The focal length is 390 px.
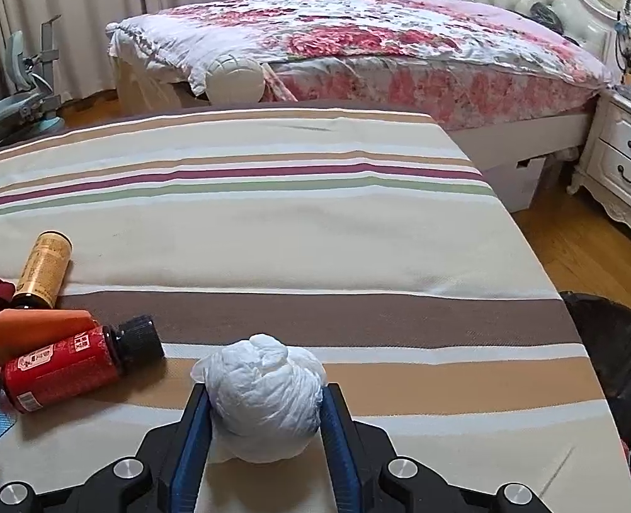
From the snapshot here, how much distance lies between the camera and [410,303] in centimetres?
17.9

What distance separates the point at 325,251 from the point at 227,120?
20.9 centimetres

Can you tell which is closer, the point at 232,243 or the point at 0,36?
the point at 232,243

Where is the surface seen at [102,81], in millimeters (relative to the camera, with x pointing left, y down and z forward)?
(1491, -1331, 2323)

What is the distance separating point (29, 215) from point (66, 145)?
131mm

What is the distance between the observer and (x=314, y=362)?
0.378 ft

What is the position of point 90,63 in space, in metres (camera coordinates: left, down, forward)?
(1.526, -1.438, 2.186)

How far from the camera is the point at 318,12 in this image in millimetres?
1027

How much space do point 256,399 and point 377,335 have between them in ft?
0.260

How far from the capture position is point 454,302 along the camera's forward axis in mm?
180

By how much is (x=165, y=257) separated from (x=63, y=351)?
0.279 feet

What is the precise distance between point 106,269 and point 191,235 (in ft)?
0.171

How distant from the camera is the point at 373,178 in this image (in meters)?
0.263

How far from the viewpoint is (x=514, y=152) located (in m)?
1.151

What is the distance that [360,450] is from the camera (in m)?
0.079

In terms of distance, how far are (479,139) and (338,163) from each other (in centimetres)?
90.3

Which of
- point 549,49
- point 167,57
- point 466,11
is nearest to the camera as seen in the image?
point 167,57

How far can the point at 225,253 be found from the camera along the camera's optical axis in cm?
20.3

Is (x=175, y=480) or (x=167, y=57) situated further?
(x=167, y=57)

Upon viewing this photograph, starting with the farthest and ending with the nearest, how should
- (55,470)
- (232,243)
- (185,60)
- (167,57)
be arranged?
(167,57) → (185,60) → (232,243) → (55,470)

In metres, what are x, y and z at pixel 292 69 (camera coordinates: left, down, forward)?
(0.031, -0.323, 0.615)

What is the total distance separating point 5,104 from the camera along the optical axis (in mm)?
1595

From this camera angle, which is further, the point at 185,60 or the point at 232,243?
the point at 185,60
